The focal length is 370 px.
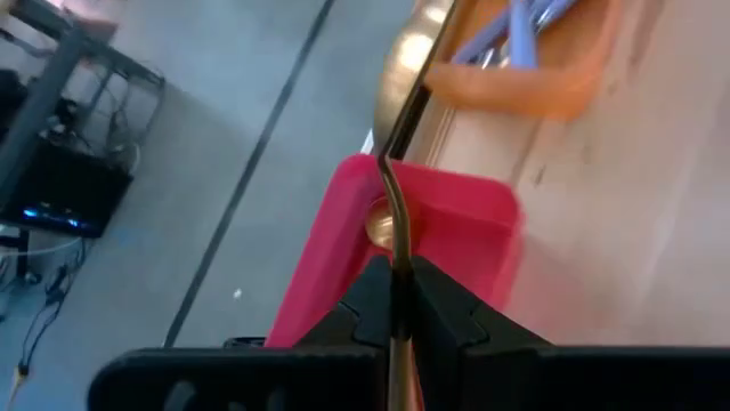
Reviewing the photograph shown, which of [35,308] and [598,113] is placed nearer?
[598,113]

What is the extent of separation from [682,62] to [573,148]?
7.9 centimetres

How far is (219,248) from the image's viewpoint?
1724mm

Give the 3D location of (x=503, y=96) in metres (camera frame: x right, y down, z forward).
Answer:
(0.087, -0.072, 0.236)

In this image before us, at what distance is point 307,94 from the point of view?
1.752 meters

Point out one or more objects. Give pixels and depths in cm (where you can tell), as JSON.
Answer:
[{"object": "bowl", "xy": [511, 87], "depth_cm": 21.8}, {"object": "gold spoon", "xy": [399, 86]}]

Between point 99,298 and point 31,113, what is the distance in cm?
111.4

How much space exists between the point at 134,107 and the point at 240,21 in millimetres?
1021

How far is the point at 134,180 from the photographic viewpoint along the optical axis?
7.736 feet

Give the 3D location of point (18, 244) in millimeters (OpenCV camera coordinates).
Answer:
(-2477, 253, 2599)

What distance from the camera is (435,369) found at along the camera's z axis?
7.3 centimetres

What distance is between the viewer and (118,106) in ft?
8.411

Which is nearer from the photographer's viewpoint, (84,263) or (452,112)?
(452,112)

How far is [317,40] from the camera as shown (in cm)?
184.2

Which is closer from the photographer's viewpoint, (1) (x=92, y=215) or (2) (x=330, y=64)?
(2) (x=330, y=64)

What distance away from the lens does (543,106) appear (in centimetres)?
23.5

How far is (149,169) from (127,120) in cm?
59.3

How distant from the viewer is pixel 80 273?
7.681 feet
